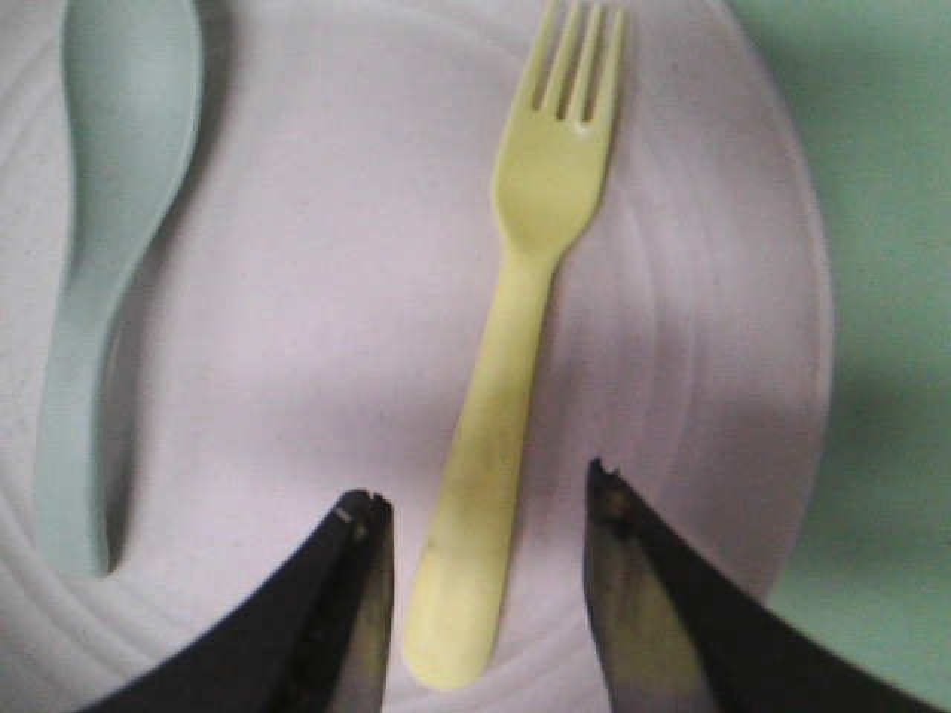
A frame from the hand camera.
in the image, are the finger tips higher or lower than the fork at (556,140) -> lower
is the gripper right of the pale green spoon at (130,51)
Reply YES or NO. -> YES
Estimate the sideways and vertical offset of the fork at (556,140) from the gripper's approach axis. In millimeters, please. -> right by 16 mm, then up by 55 mm
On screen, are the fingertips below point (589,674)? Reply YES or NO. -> NO
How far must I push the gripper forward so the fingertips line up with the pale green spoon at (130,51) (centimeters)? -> 7.7 cm
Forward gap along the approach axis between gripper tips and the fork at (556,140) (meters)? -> 0.073 m
